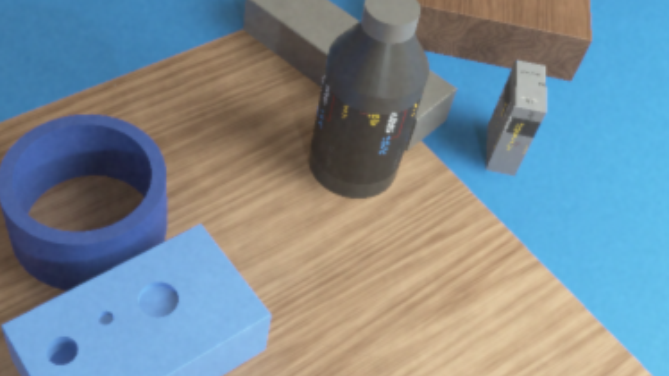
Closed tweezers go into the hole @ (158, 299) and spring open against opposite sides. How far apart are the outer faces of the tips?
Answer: ~2.1 centimetres.
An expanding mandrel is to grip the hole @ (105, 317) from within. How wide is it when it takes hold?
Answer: ~0.8 centimetres.
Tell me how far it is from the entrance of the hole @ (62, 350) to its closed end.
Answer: ~1.3 centimetres.
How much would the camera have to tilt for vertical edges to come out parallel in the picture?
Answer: ~51 degrees.
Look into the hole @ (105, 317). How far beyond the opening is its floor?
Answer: ~0.4 centimetres.
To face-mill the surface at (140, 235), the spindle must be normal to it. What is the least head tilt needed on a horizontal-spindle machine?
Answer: ~1 degree.
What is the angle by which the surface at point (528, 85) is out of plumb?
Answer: ~90 degrees.
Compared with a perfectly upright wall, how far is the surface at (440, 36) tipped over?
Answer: ~0 degrees.
